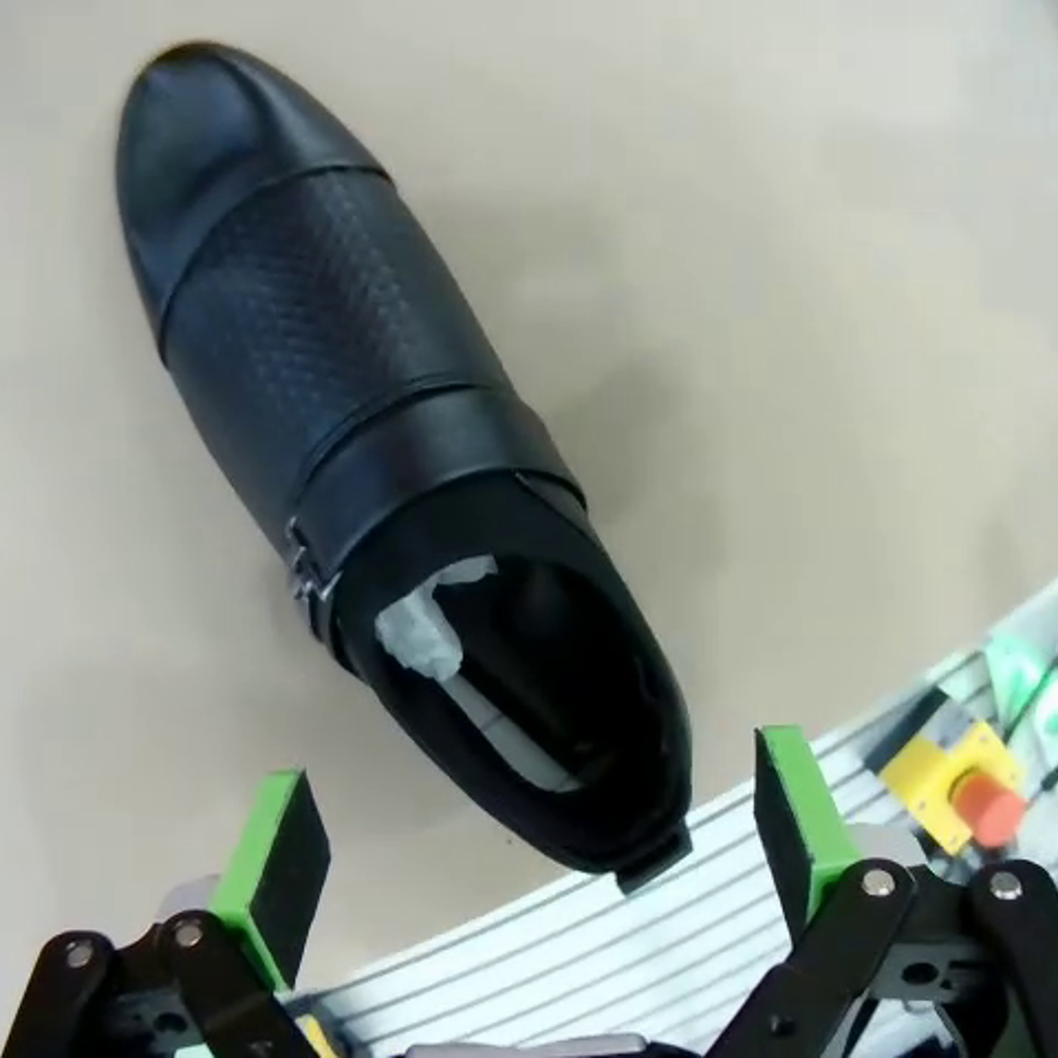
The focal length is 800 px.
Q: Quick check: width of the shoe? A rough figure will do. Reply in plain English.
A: Around 7 centimeters across.
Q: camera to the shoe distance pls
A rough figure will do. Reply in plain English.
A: It's roughly 19 centimeters from the lens.
